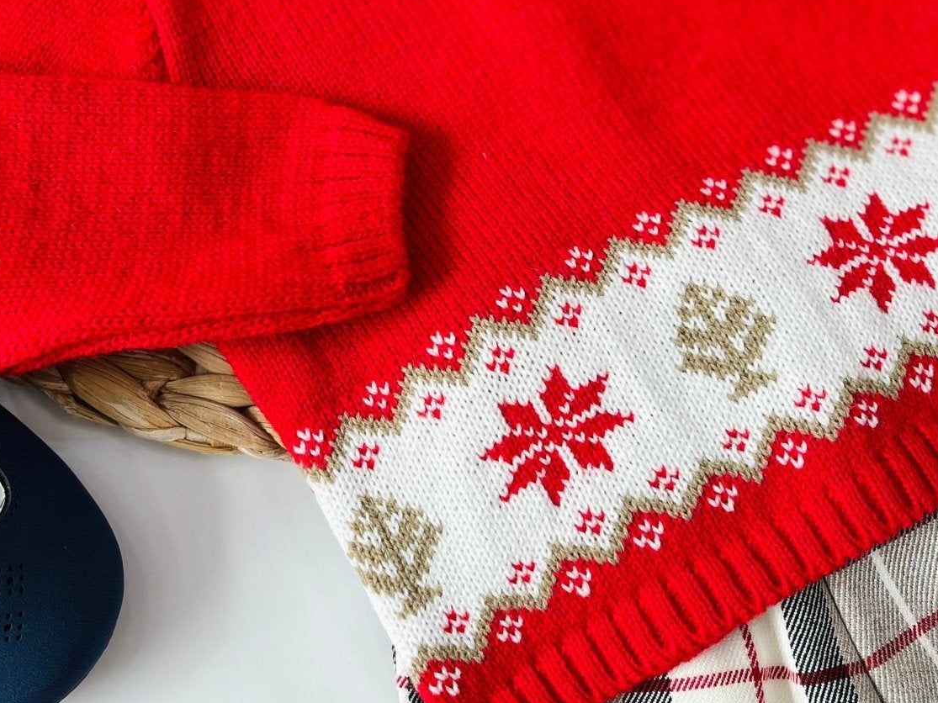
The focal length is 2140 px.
Prompt: From where this photo was taken, how far away is pixel column 919, row 620? In centimeters, please.
Response: 54.8

Prompt: Estimate how far from the lens the sweater sleeve at column 100, row 152 is. In centimeters, please.
Response: 53.7

Prompt: What is the direct line distance between the sweater sleeve at column 100, row 152 and the ribbed sweater cuff at column 359, row 206? In centimeters, please.
Response: 6.6

